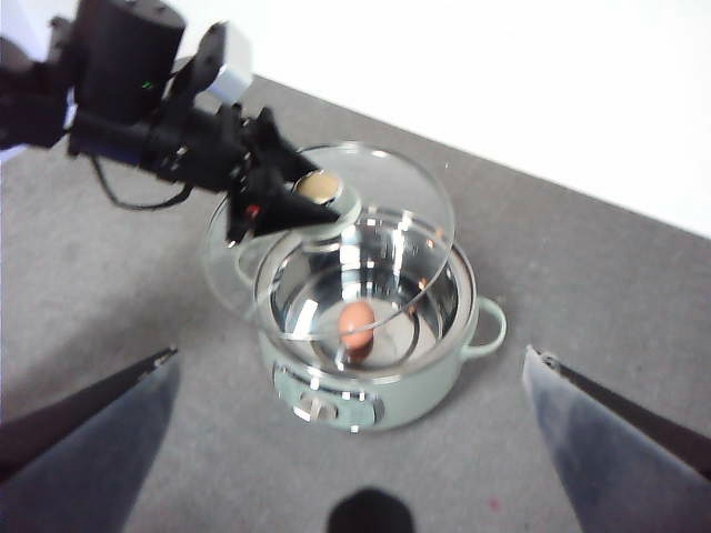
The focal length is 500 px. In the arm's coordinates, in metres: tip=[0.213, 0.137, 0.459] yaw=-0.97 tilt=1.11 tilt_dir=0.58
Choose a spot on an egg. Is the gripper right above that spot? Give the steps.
Egg: at (357, 315)
Spot straight below the gripper: below the picture
Error right in the picture ~ 0.008 m
Error up in the picture ~ 0.266 m
Picture right, in the arm's axes = (cos(yaw), sin(yaw)) = (cos(-0.97), sin(-0.97)) = (0.565, -0.825)
Picture up, in the arm's axes = (-sin(yaw), cos(yaw)) = (0.825, 0.565)
Move = error right * picture right + error up * picture up = 0.008 * (0.565, -0.825) + 0.266 * (0.825, 0.565) = (0.224, 0.144) m
Goal = tip + move = (0.213, 0.137) + (0.224, 0.144) = (0.437, 0.281) m
Length of the move = sqrt(0.224**2 + 0.144**2) = 0.266 m
Lined up (within 0.02 m)? 0.266 >= 0.02, so no
